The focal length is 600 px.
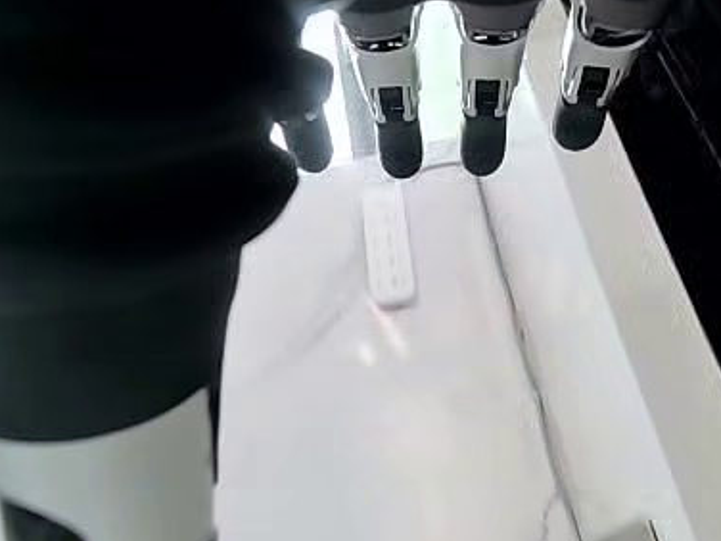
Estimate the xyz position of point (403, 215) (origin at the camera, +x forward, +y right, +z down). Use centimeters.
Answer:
(93.6, 6.8, -8.5)

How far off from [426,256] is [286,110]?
836 millimetres

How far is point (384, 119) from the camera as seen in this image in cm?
18.7

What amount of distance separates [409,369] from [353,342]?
9.0 cm

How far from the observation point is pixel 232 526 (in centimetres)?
76.4

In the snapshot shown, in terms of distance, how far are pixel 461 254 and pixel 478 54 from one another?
74.2 cm

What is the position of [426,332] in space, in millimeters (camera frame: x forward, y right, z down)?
(848, 94, 88)

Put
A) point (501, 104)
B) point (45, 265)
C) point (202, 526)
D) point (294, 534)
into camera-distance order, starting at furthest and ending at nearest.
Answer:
point (294, 534), point (501, 104), point (202, 526), point (45, 265)

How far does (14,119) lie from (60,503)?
4.0cm

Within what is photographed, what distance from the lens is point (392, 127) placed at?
18.9 centimetres

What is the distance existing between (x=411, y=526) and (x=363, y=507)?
0.205ft

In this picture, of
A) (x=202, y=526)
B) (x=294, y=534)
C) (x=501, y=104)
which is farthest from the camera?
(x=294, y=534)

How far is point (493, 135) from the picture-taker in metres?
0.194

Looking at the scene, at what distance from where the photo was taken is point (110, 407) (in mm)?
64

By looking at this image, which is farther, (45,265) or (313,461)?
(313,461)

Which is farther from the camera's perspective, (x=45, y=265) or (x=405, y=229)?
(x=405, y=229)

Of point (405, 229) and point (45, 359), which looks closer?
point (45, 359)

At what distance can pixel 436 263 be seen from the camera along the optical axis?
0.889 meters

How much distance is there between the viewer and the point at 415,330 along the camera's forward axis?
0.854m

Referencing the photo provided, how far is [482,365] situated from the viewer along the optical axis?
0.810 meters

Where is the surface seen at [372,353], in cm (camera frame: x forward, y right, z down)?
(85.3, 1.9, 11.7)

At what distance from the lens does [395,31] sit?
0.467 feet

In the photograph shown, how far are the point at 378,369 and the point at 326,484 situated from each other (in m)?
0.160
